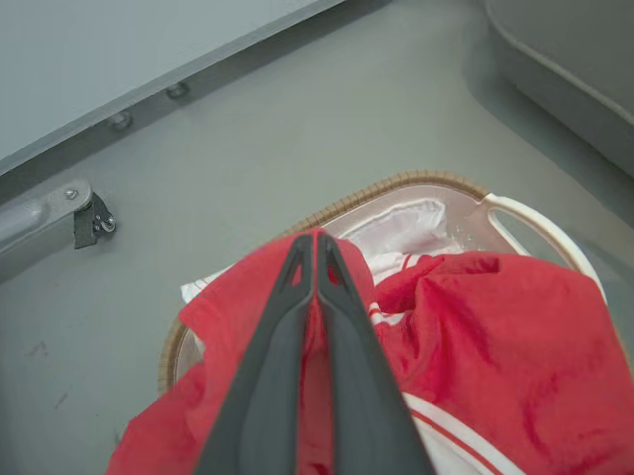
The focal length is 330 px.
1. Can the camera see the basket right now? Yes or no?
Yes
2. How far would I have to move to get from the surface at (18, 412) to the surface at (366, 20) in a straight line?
~80 cm
